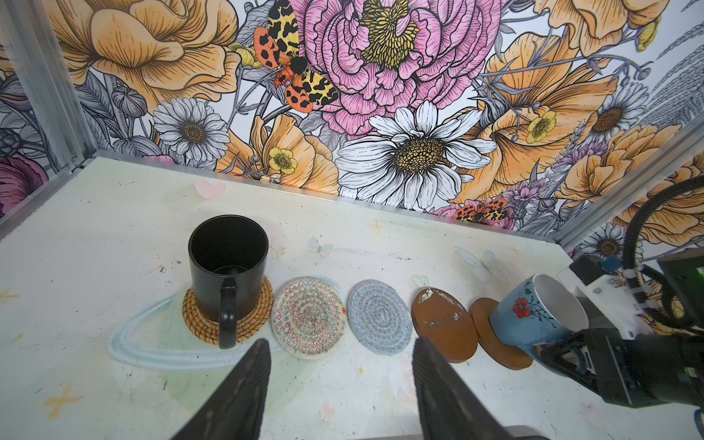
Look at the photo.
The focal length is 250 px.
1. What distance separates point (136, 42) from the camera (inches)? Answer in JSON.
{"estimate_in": 14.7}
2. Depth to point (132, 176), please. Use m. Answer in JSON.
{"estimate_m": 0.424}
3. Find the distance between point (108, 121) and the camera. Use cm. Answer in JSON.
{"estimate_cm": 44.4}
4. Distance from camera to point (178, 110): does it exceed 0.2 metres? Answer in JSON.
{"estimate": true}
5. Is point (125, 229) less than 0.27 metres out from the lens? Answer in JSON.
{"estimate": false}
